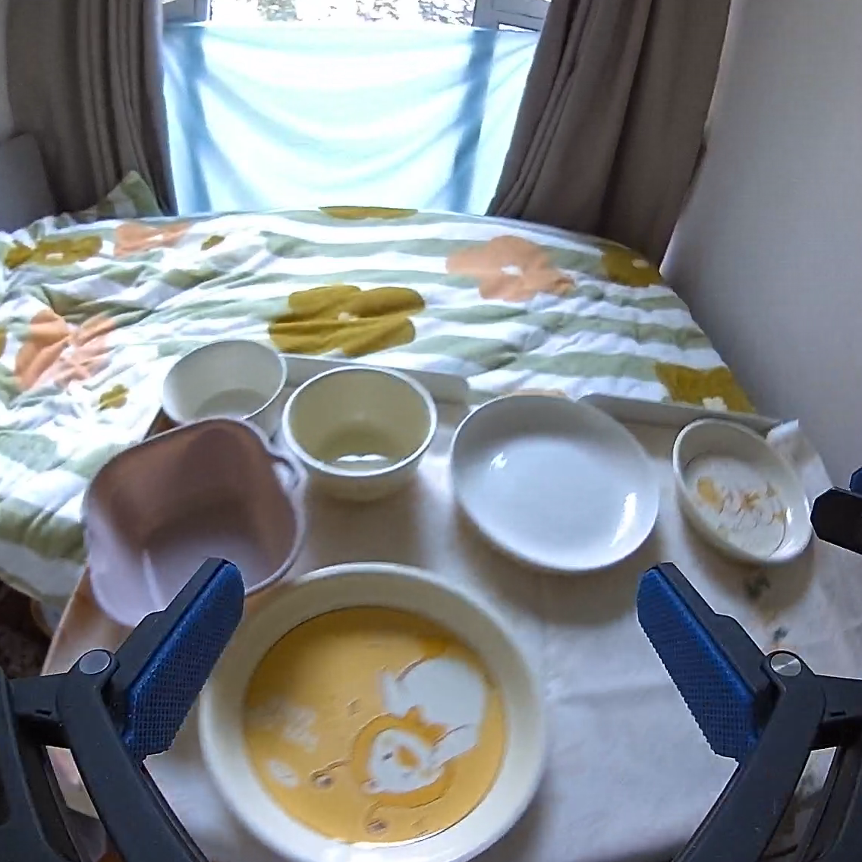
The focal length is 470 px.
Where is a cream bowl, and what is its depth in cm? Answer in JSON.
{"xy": [360, 431], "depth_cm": 37.6}
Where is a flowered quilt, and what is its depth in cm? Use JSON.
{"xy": [322, 300], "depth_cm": 83.0}
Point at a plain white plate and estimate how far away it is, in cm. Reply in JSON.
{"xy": [553, 482], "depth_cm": 37.7}
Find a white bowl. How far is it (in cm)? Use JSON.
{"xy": [224, 388], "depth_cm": 37.7}
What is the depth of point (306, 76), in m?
1.015
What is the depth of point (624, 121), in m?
1.065
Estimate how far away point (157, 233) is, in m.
0.991
